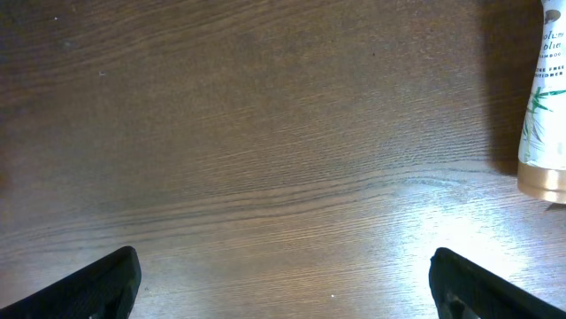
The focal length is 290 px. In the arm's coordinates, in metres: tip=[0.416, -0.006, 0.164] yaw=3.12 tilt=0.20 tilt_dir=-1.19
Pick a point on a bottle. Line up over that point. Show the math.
Bottle: pixel (541, 174)
Going straight down, the gripper lands at: (296, 151)
Error right in the image ≈ 0.182 m
Error up in the image ≈ -0.004 m
Image right, in the arm's axes = (cos(yaw), sin(yaw)) = (cos(3.12), sin(3.12)) = (-1.000, 0.022)
Image up, in the arm's axes = (-sin(yaw), cos(yaw)) = (-0.022, -1.000)
Move = error right · image right + error up · image up = 0.182 · (-1.000, 0.022) + (-0.004) · (-0.022, -1.000) = (-0.182, 0.008) m
Goal = tip + move = (0.416, -0.006) + (-0.182, 0.008) = (0.234, 0.002) m
Length of the move = √((-0.182)² + 0.008²) = 0.182 m
Lined up to begin with (within 0.02 m)? 0.182 ≥ 0.02, so no
